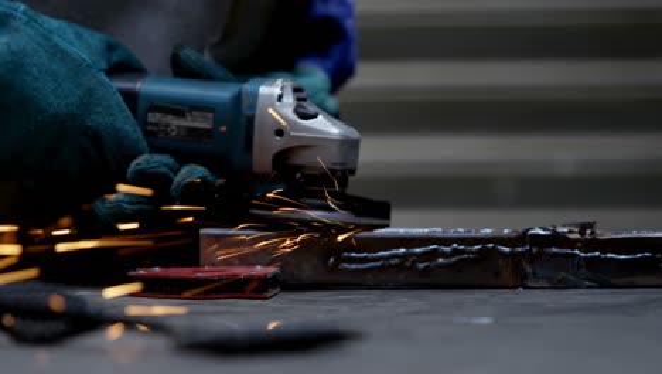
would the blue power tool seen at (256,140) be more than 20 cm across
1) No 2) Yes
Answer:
1)
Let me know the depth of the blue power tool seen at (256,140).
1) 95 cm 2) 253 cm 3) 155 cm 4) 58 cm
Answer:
1)
